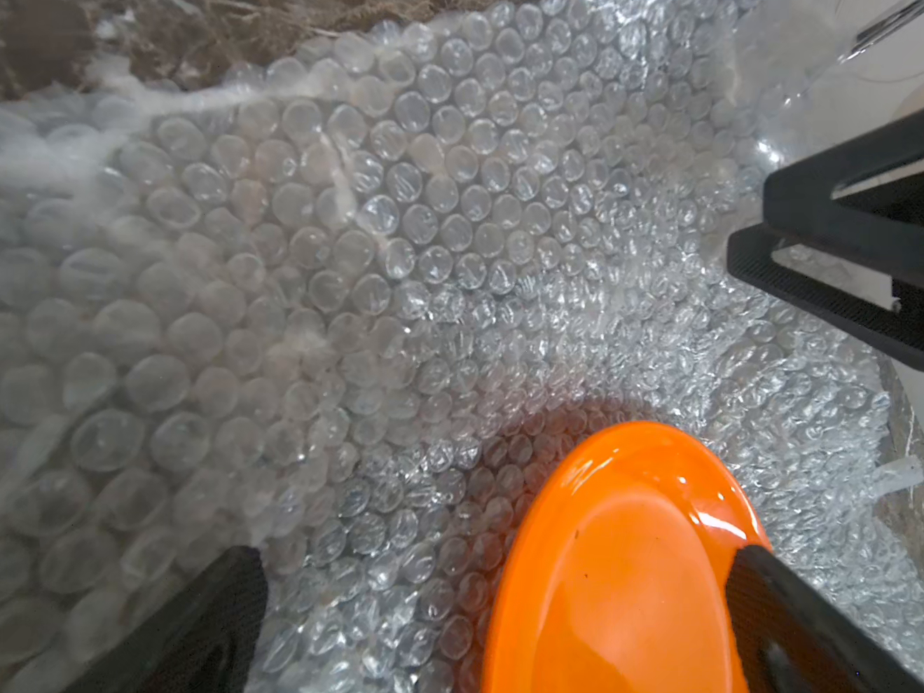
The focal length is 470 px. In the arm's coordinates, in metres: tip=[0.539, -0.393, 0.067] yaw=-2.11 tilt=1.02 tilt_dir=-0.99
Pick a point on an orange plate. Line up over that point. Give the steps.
Orange plate: at (613, 646)
Going straight down, the gripper lands at: (398, 560)
Offset right in the image: about 0.082 m
Offset up in the image: about -0.028 m
Image right, in the arm's axes = (cos(yaw), sin(yaw)) = (cos(-2.11), sin(-2.11)) = (-0.513, -0.858)
Image up, in the arm's axes = (-sin(yaw), cos(yaw)) = (0.858, -0.513)
Move = offset right * image right + offset up * image up = 0.082 * (-0.513, -0.858) + (-0.028) * (0.858, -0.513) = (-0.066, -0.056) m
New position = tip + move = (0.539, -0.393) + (-0.066, -0.056) = (0.473, -0.449) m
Distance to move = sqrt((-0.066)^2 + (-0.056)^2) = 0.087 m
Lined up already (within 0.02 m)? 0.087 >= 0.02, so no
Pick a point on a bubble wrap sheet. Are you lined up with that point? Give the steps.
Bubble wrap sheet: at (277, 310)
Going straight down, the gripper lands at: (398, 560)
Offset right in the image: about -0.042 m
Offset up in the image: about 0.059 m
Image right, in the arm's axes = (cos(yaw), sin(yaw)) = (cos(-2.11), sin(-2.11)) = (-0.513, -0.858)
Image up, in the arm's axes = (-sin(yaw), cos(yaw)) = (0.858, -0.513)
Move = offset right * image right + offset up * image up = -0.042 * (-0.513, -0.858) + 0.059 * (0.858, -0.513) = (0.072, 0.006) m
New position = tip + move = (0.539, -0.393) + (0.072, 0.006) = (0.611, -0.387) m
Distance to move = sqrt(0.072^2 + 0.006^2) = 0.072 m
Lined up (within 0.02 m)? 0.072 >= 0.02, so no
